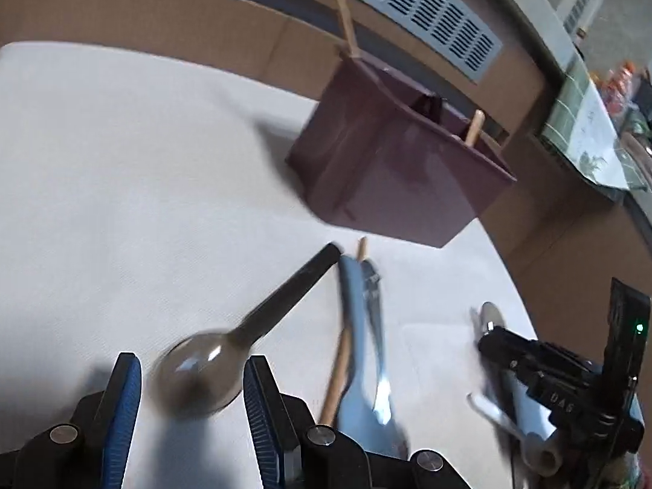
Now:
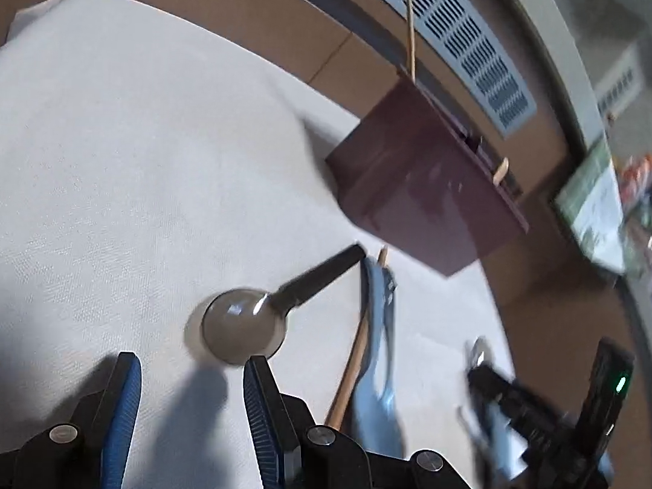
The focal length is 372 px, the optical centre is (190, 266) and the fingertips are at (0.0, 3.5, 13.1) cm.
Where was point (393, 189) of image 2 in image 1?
[364, 169]
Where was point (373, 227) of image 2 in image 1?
[348, 218]
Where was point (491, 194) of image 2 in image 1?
[466, 154]
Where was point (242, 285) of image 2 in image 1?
[199, 329]
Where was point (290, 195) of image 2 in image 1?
[247, 213]
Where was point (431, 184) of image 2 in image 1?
[408, 149]
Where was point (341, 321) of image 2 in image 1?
[319, 334]
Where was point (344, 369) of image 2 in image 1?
[328, 385]
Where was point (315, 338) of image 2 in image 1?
[287, 361]
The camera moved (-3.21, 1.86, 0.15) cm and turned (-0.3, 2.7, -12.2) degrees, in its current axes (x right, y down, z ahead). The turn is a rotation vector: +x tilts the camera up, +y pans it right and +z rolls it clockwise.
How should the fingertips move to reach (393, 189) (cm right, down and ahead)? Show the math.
Match in image 1: (364, 169)
Lens distortion: too large to triangulate
Estimated depth ≈ 22.4 cm
Right of the camera ≈ 14.0 cm
Down from the camera ≈ -5.3 cm
Offset = (right, down, depth) − fingertips = (14.0, -5.3, 22.4) − (0.0, 3.5, 13.1) = (14.0, -8.8, 9.3) cm
Between the fingers? no
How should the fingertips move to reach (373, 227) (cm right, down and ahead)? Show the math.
Match in image 1: (348, 218)
Lens distortion: too large to triangulate
Estimated depth ≈ 25.5 cm
Right of the camera ≈ 13.8 cm
Down from the camera ≈ -2.9 cm
Offset = (right, down, depth) − fingertips = (13.8, -2.9, 25.5) − (0.0, 3.5, 13.1) = (13.8, -6.4, 12.4) cm
Between the fingers? no
